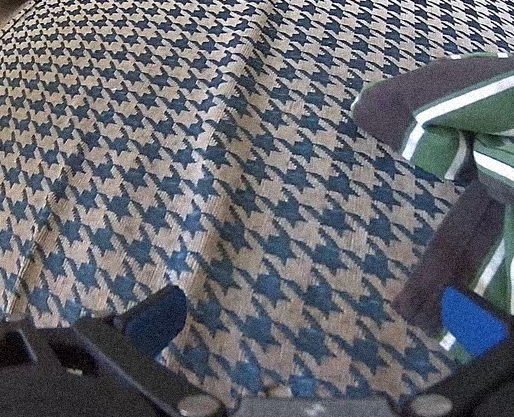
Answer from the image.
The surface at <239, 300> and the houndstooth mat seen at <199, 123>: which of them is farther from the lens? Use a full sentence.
Between the surface at <239, 300> and the houndstooth mat seen at <199, 123>, the more distant from the lens is the houndstooth mat seen at <199, 123>.
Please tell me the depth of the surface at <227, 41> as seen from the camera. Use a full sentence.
Looking through the camera, the surface at <227, 41> is about 29.4cm away.
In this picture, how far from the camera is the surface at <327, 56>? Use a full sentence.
The camera sees the surface at <327, 56> at a depth of 27.8cm.
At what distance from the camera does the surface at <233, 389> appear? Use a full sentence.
Measured from the camera, the surface at <233, 389> is 16.1cm away.
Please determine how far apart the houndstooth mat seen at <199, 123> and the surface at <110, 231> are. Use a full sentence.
The direct distance between the houndstooth mat seen at <199, 123> and the surface at <110, 231> works out to 9.0cm.
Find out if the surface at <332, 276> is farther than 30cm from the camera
nope
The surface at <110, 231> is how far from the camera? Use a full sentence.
From the viewpoint of this photo, the surface at <110, 231> is 21.1cm away.
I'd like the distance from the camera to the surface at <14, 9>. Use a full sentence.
The camera sees the surface at <14, 9> at a depth of 39.0cm.
